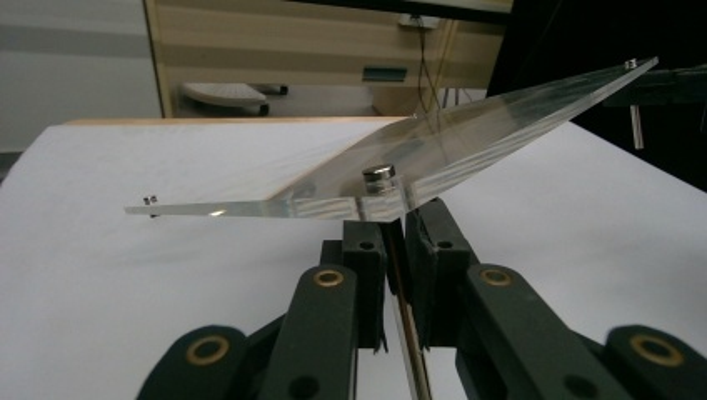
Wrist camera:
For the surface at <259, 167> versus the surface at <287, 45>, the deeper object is the surface at <287, 45>.
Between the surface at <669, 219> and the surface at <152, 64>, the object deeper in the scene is the surface at <152, 64>.
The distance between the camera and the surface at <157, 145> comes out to 39.4 centimeters.
